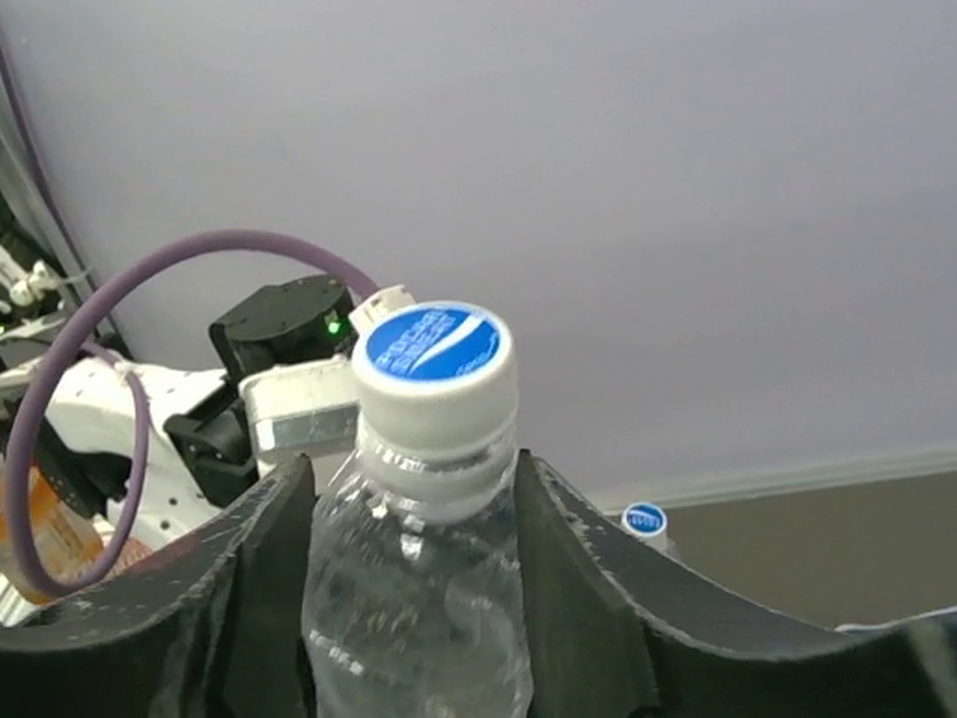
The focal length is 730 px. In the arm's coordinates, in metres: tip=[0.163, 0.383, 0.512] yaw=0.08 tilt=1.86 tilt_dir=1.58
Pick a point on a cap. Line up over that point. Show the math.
Cap: at (431, 353)
Spot straight below the gripper: (415, 472)
Gap right in the image ≈ 0.010 m
Gap up in the image ≈ -0.006 m, after correcting for the viewing angle (in raw pixels, the point is above the landing spot)
Image right, in the arm's axes = (cos(yaw), sin(yaw)) = (cos(0.08), sin(0.08)) = (0.997, 0.080)
Image up, in the arm's axes = (-sin(yaw), cos(yaw)) = (-0.080, 0.997)
Move = gap right × image right + gap up × image up = 0.010 × (0.997, 0.080) + (-0.006) × (-0.080, 0.997) = (0.010, -0.005) m
Goal = tip + move = (0.163, 0.383) + (0.010, -0.005) = (0.173, 0.378) m
Length of the move = √(0.010² + (-0.005)²) = 0.011 m
Lined up before moving (within 0.02 m)? 0.011 < 0.02, so yes
